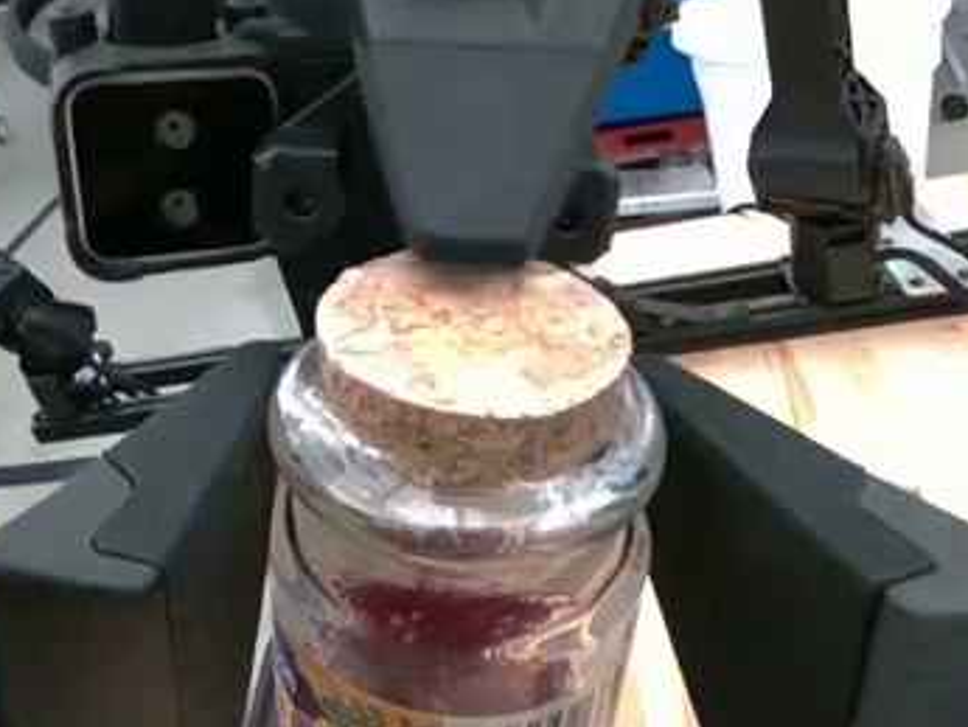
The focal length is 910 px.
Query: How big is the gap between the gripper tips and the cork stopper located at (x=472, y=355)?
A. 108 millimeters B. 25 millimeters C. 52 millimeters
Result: B.
